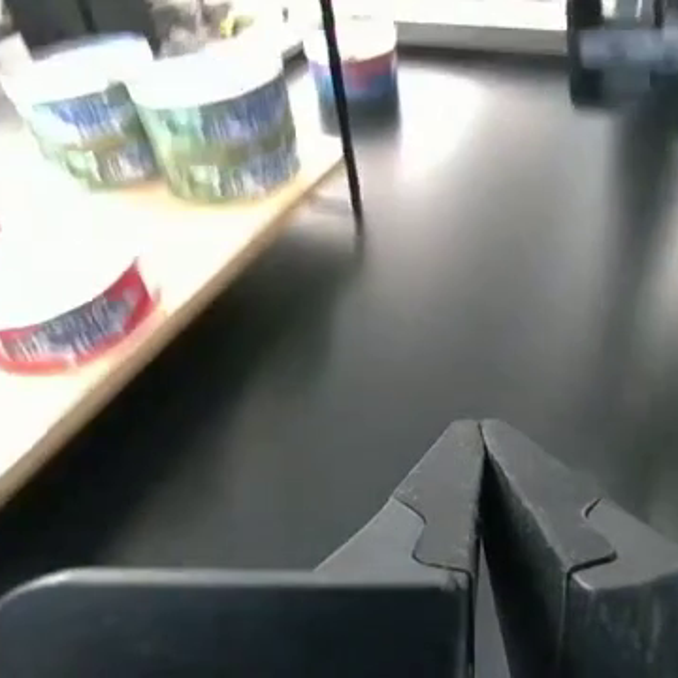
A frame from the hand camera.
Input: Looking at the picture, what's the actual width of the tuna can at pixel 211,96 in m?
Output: 0.077
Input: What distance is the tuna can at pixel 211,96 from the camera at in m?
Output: 0.318
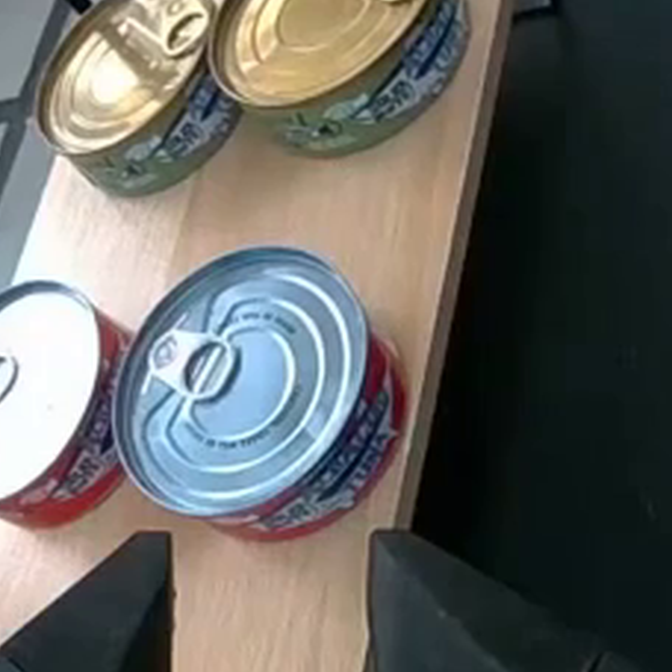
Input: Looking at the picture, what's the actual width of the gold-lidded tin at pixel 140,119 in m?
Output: 0.077
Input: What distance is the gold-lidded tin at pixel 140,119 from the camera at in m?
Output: 0.360
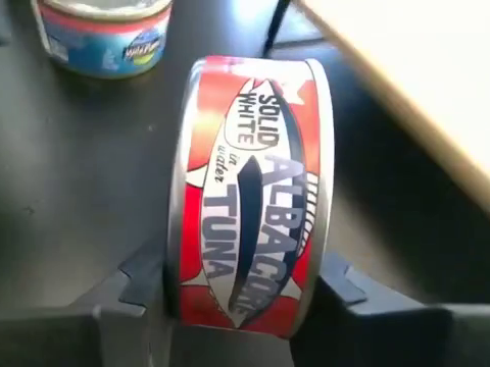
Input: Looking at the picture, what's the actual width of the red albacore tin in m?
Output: 0.033
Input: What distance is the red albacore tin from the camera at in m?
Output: 0.069
